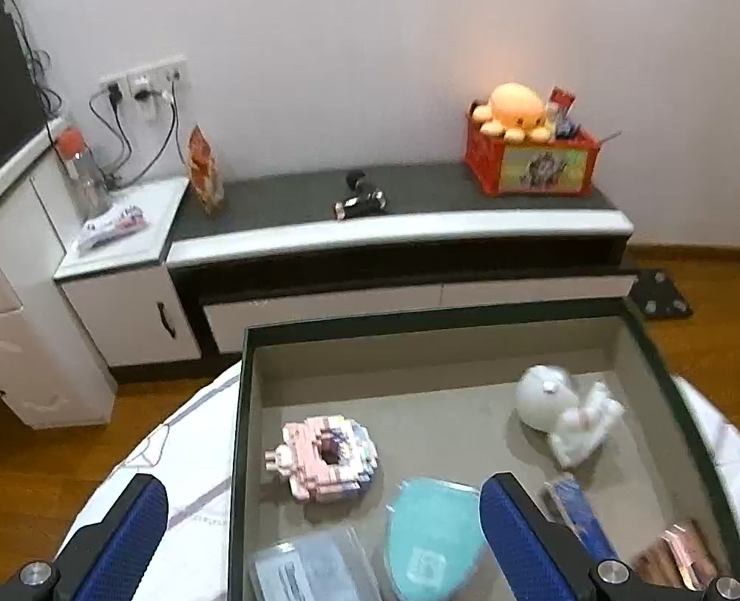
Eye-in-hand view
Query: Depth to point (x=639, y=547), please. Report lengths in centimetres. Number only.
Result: 21.9
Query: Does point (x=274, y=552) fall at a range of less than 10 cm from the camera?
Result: no
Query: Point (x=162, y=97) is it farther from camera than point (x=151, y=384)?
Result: no
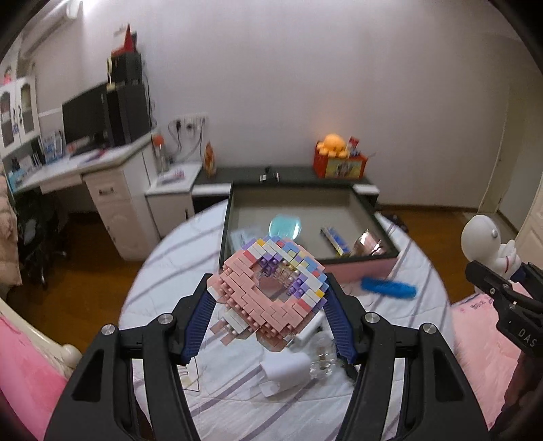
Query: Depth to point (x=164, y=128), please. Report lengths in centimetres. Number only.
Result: 121.9
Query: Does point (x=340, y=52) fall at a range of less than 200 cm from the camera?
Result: yes
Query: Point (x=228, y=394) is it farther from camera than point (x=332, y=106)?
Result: no
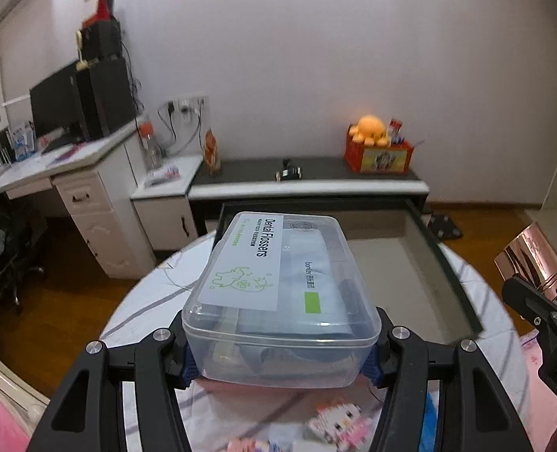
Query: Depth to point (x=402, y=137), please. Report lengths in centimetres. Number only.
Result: 116.7
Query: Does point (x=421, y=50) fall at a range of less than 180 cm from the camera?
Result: yes
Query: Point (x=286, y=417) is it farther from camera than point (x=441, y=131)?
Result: no
